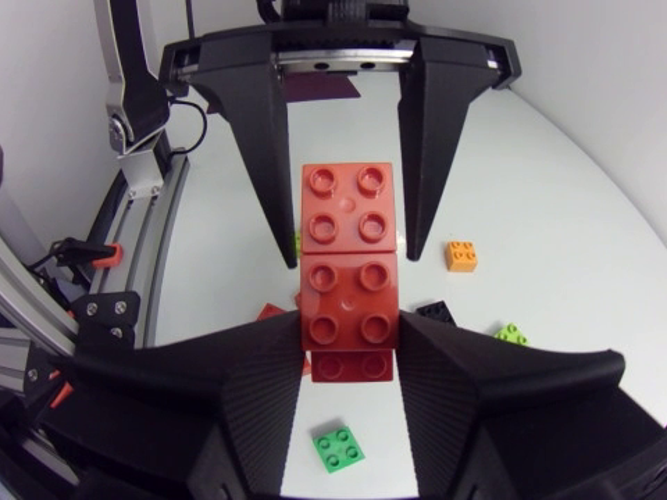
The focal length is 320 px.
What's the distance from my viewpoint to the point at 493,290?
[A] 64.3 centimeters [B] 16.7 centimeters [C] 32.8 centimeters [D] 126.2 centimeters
[C]
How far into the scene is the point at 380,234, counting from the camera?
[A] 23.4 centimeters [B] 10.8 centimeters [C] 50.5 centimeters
[B]
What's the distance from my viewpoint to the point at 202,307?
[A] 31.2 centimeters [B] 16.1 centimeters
[A]
